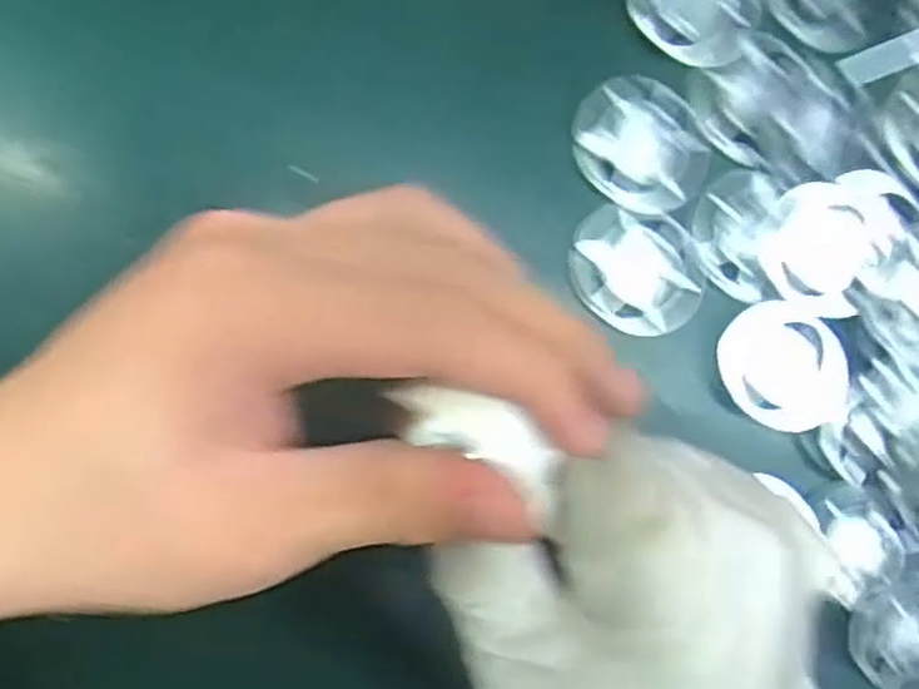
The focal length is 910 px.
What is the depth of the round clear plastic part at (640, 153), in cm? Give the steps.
Edges: (572, 149), (711, 149)
Real size ≈ 4.5 cm
Apparent size = 711 − 572 = 139 px
Distance from the camera = focal length × real size / apparent size = 910 × 4.5 / 139 = 29.5 cm
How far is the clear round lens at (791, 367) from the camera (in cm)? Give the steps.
Edges: (717, 368), (848, 368)
Real size ≈ 4.3 cm
Apparent size = 848 − 717 = 131 px
Distance from the camera = focal length × real size / apparent size = 910 × 4.3 / 131 = 29.9 cm
